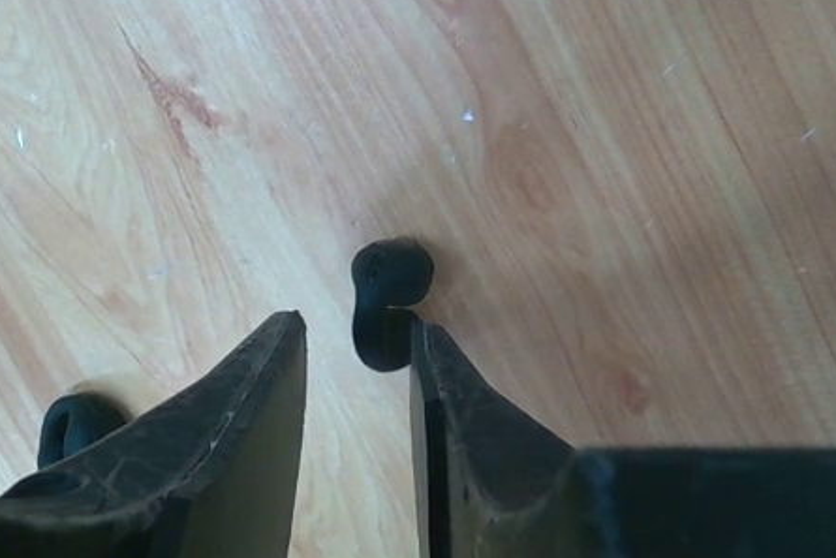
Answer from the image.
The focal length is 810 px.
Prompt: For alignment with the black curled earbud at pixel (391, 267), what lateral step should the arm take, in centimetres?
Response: 0.7cm right

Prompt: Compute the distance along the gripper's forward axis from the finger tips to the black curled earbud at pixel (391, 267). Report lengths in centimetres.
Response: 1.8cm

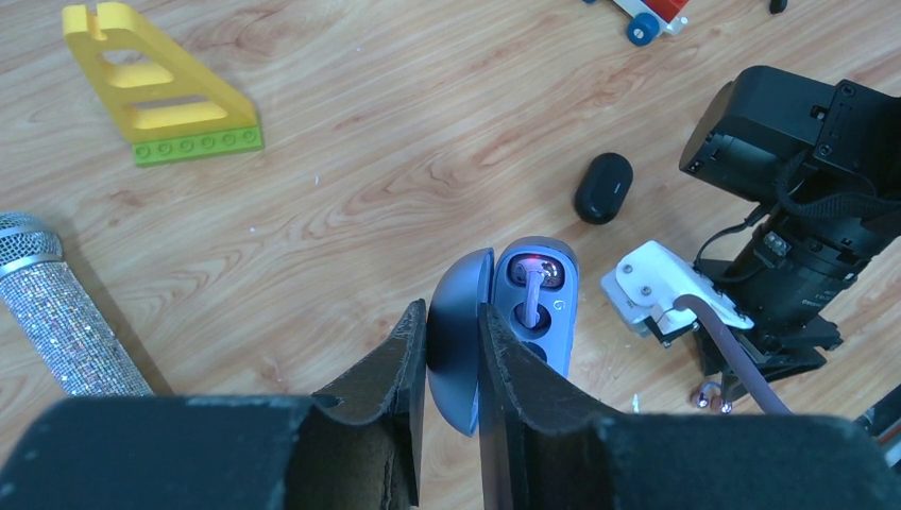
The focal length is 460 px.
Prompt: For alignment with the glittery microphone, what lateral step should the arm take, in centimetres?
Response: 26.4cm left

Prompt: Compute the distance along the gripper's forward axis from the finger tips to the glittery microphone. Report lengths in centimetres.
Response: 7.8cm

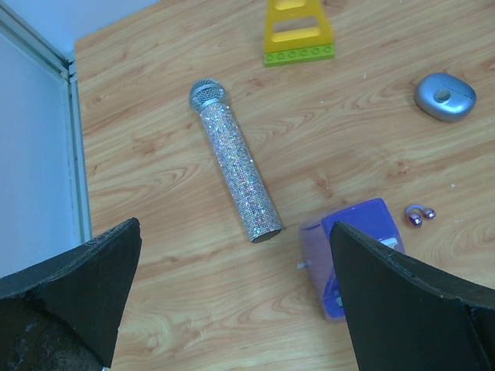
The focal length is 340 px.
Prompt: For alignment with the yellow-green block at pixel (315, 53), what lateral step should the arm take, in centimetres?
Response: 10.5cm right

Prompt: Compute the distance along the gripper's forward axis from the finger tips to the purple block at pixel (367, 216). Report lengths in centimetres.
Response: 2.8cm

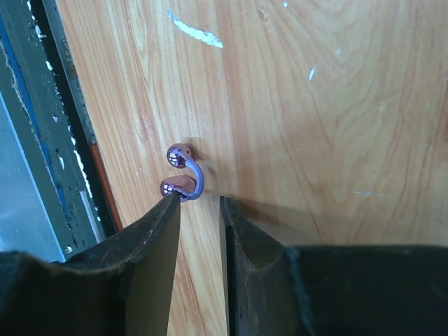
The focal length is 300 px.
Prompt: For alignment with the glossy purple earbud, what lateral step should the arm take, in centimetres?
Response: 1.0cm left

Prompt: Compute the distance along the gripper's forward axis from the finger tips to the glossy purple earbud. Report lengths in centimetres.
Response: 1.1cm

